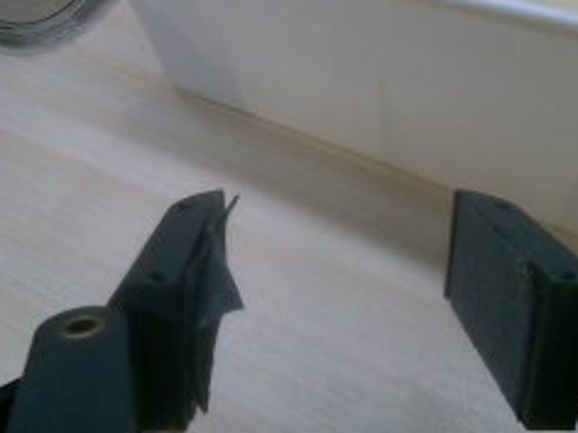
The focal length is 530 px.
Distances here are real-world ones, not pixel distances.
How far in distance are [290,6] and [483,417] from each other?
0.389 ft

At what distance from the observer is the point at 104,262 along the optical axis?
181 millimetres

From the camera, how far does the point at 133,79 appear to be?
233 millimetres

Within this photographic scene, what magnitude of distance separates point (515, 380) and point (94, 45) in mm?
239

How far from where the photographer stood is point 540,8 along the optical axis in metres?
0.11

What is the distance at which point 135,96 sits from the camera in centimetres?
22.6

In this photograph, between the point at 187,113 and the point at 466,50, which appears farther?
the point at 187,113

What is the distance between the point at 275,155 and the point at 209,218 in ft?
0.36

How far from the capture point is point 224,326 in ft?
0.53

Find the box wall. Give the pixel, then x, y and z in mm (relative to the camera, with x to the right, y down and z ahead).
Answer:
[459, 74], at (42, -35, 131)

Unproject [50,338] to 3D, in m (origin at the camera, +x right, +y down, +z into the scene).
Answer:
(-0.029, 0.015, 0.064)

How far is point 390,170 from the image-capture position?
18.4 cm

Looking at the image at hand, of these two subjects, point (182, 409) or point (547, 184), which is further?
point (547, 184)

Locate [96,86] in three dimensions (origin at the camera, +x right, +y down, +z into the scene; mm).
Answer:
(-85, -58, 234)

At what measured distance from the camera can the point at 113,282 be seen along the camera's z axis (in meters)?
0.17

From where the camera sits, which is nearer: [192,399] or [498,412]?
[192,399]

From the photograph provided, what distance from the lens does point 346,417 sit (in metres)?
0.14

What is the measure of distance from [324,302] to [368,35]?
7.7 centimetres
